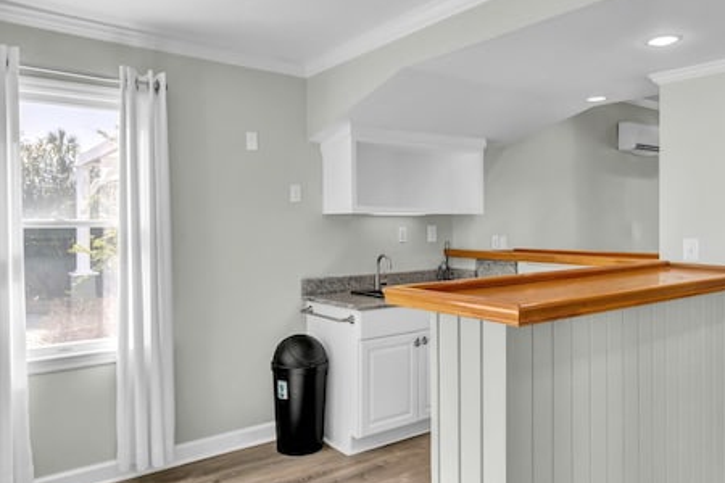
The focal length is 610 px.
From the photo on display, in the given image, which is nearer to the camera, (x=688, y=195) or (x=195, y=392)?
(x=688, y=195)

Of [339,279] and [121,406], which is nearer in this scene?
[121,406]

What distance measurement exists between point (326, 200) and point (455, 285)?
218 centimetres

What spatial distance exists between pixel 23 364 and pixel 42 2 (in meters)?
1.78

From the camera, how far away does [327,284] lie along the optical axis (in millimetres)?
4217

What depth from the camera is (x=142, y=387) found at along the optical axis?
3384mm

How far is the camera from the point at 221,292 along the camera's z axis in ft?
12.4

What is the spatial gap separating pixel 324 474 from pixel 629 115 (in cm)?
457

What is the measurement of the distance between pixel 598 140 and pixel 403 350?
10.0ft

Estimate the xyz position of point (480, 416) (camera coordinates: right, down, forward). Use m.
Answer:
(0.36, 0.53, 1.82)

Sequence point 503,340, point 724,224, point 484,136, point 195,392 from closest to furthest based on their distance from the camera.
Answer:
point 503,340, point 724,224, point 195,392, point 484,136

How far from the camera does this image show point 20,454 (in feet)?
10.0

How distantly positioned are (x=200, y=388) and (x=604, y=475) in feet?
8.08

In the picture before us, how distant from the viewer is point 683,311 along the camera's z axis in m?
2.34

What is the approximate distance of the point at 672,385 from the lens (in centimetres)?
230

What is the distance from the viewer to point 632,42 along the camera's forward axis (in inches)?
106

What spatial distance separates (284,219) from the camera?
4026mm

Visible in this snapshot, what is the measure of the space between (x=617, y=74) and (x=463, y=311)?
2.13 metres

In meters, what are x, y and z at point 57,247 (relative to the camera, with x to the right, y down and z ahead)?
(-1.61, 0.03, 3.32)

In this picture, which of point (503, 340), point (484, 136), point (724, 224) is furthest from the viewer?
point (484, 136)

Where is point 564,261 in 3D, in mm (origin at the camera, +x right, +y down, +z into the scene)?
(1356, 134, 3981)

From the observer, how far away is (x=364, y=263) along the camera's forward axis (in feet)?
14.4

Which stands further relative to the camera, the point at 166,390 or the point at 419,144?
the point at 419,144
